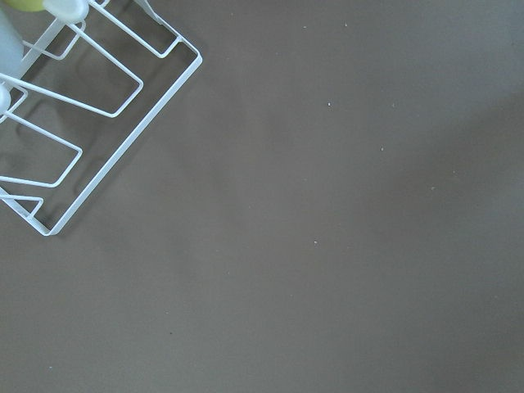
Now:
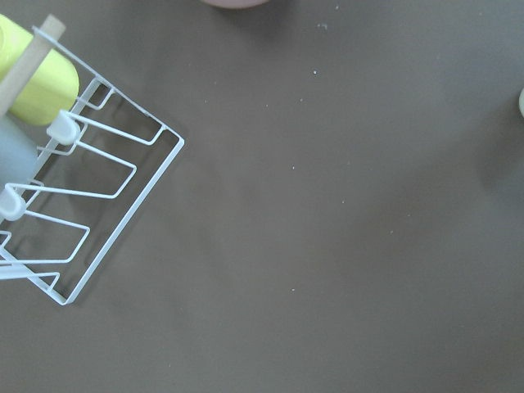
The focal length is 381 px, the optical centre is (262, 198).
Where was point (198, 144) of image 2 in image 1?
[218, 64]
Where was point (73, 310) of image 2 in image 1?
[57, 243]
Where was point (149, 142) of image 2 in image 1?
[161, 54]
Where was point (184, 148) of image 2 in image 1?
[202, 67]
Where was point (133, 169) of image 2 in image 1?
[139, 84]
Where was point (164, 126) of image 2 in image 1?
[179, 37]
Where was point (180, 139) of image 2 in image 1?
[198, 55]
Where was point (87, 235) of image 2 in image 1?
[78, 158]
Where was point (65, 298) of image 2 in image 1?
[48, 228]
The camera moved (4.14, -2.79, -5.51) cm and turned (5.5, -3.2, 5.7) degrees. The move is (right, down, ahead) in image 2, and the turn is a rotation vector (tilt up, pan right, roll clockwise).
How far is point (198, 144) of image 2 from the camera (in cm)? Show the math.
In image 1: (218, 64)
Lens distortion: small
Corrected for the turn = (218, 64) rotated by (-5.5, 3.2, -5.7) degrees = (229, 108)
Disparity in y = 108 - 144 = -36 px
Pixels from centre = 108 - 198 = -90 px
Depth = (focal length * move down - pixels from centre * move ahead) / disparity = (381 * (-2.79) - (-90) * (-5.51)) / (-36) = (-1062.99 - 495.9) / (-36) = -1558.89 / (-36) = 43.3 cm
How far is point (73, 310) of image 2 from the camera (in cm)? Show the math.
In image 1: (57, 243)
Lens distortion: small
Corrected for the turn = (57, 243) rotated by (-5.5, 3.2, -5.7) degrees = (87, 298)
Disparity in x = 87 - 73 = 14 px
Pixels from centre = 87 - 262 = -175 px
Depth = (focal length * move right - pixels from centre * move ahead) / disparity = (381 * 4.14 - (-175) * (-5.51)) / 14 = (1577.34 - 964.25) / 14 = 613.09 / 14 = 43.8 cm
